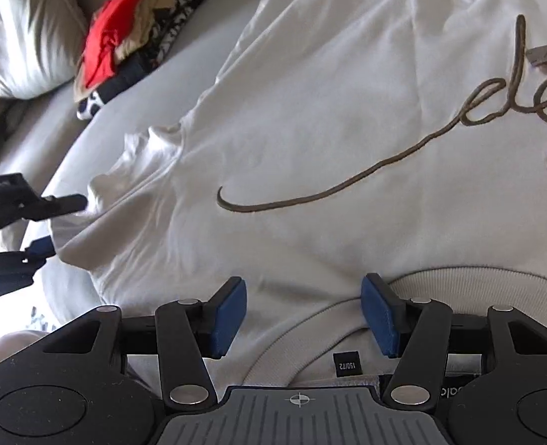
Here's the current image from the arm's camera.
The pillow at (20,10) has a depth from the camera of 69 cm.
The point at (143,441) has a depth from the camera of 5 cm.
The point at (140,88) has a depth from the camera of 46 cm.
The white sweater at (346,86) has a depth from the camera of 22 cm.
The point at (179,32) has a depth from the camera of 54 cm.
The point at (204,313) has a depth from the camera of 10 cm.
